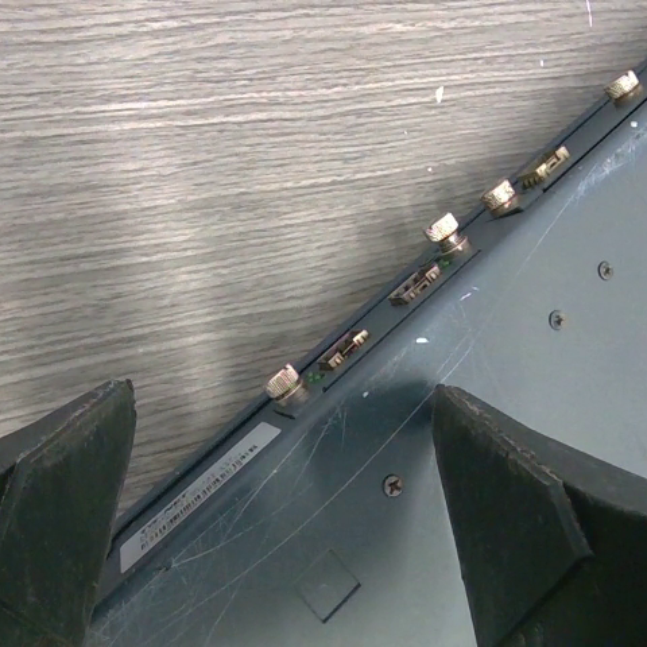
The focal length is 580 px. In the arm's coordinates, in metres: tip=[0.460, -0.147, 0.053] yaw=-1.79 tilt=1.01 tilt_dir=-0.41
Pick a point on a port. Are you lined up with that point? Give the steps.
Port: at (348, 344)
Where the gripper would land, going straight down: (273, 396)
Offset right in the image ~ 0.021 m
Offset up in the image ~ 0.014 m
Image right, in the arm's axes = (cos(yaw), sin(yaw)) = (cos(-1.79), sin(-1.79)) = (-0.217, -0.976)
Image up, in the arm's axes = (-sin(yaw), cos(yaw)) = (0.976, -0.217)
Move = offset right * image right + offset up * image up = 0.021 * (-0.217, -0.976) + 0.014 * (0.976, -0.217) = (0.009, -0.024) m
Goal = tip + move = (0.460, -0.147) + (0.009, -0.024) = (0.469, -0.171) m
Length of the move = sqrt(0.009**2 + (-0.024)**2) = 0.026 m
Lined up (within 0.02 m)? 0.026 >= 0.02, so no
